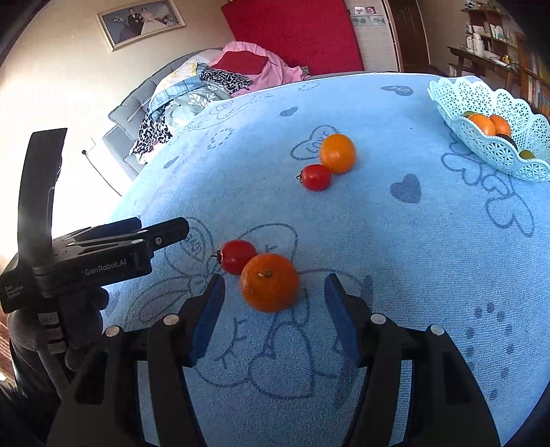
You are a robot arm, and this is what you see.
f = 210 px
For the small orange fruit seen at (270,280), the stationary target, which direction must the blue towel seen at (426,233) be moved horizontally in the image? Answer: left
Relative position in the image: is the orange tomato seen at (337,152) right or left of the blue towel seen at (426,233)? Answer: left
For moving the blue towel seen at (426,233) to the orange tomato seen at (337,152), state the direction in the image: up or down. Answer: up
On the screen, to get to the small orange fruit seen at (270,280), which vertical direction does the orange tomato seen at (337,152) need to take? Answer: down
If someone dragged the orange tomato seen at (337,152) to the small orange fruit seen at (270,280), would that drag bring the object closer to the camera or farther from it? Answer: closer
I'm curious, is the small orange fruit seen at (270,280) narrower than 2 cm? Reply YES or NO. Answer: NO
